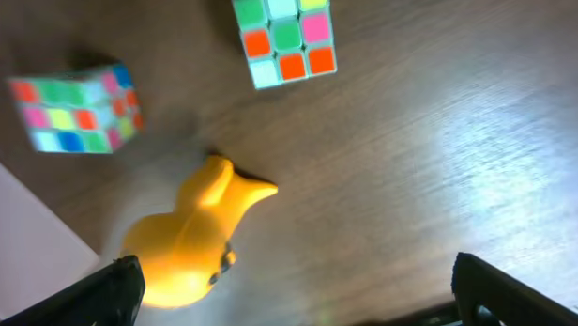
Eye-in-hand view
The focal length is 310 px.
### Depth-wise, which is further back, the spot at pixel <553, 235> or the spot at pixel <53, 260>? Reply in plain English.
Seen from the camera, of the spot at pixel <553, 235> and the spot at pixel <53, 260> the further one is the spot at pixel <53, 260>.

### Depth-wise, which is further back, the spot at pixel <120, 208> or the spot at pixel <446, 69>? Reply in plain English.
Seen from the camera, of the spot at pixel <120, 208> and the spot at pixel <446, 69> the further one is the spot at pixel <120, 208>.

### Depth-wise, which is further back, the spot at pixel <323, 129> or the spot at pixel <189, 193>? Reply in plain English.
Seen from the camera, of the spot at pixel <323, 129> and the spot at pixel <189, 193> the further one is the spot at pixel <323, 129>.

